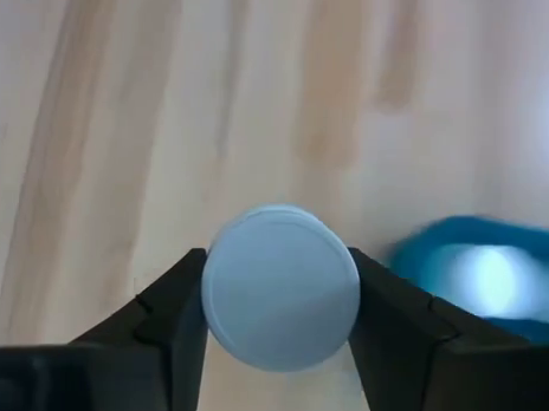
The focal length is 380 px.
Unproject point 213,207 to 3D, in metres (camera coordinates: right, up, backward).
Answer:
(-0.040, -0.001, -0.250)

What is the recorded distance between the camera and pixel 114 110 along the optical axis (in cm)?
24.8

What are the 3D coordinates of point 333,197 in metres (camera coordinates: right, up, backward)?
(0.039, 0.005, -0.265)

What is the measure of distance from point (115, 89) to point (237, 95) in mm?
82

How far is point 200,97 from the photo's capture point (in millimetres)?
260

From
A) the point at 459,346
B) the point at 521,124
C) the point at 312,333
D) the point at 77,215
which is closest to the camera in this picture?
the point at 459,346

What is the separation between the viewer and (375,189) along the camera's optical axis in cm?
27.1

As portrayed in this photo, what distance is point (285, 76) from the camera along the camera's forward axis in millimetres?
274

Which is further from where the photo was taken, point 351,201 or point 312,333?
point 351,201

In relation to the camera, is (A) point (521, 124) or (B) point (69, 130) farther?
(A) point (521, 124)

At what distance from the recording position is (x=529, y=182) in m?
0.293

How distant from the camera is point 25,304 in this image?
0.220m

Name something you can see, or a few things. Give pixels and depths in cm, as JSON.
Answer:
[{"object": "white pill bottle", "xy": [279, 287], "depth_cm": 9.0}]

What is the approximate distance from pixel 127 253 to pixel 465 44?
0.290m

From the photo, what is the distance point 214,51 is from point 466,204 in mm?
207

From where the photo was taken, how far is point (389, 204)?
0.890 feet

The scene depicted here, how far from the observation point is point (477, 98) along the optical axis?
29.7cm

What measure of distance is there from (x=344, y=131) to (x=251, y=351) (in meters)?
0.210
